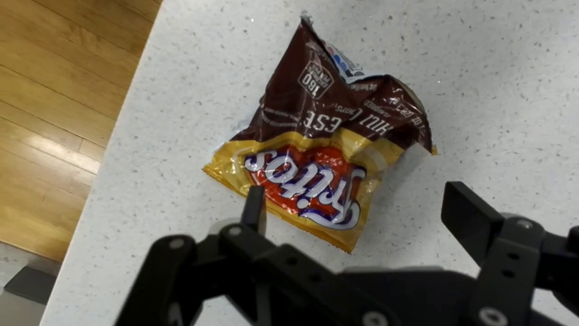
**How far away from the viewer does the surface at [155, 249] sit in centimetres?**
Approx. 10.3 cm

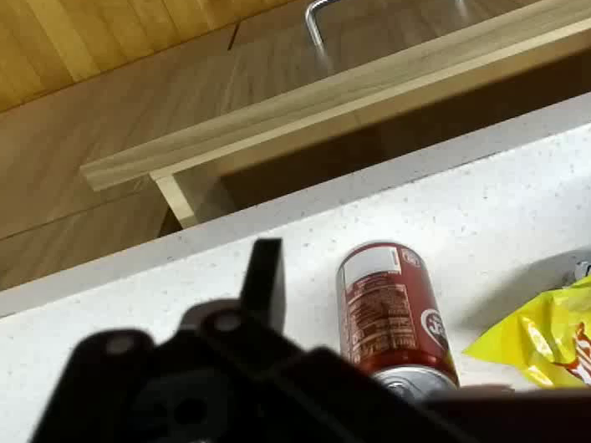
**How far away from the viewer does the surface at [71, 300] sit in centimetres?**
Approx. 39.4 cm

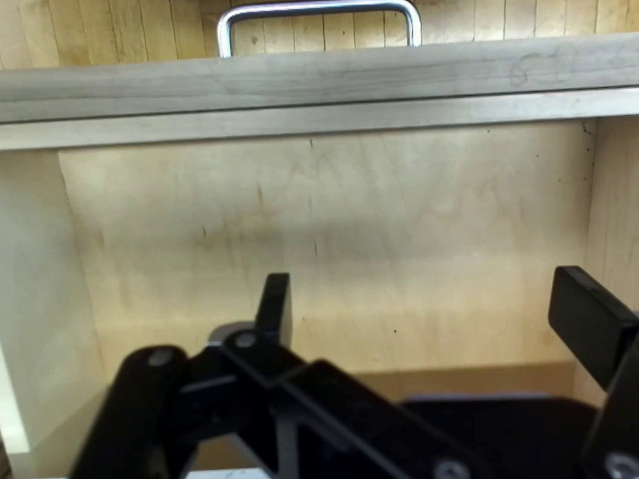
**How far away from the viewer does the surface at [142, 453] sit in centimetres?**
Approx. 8.1 cm

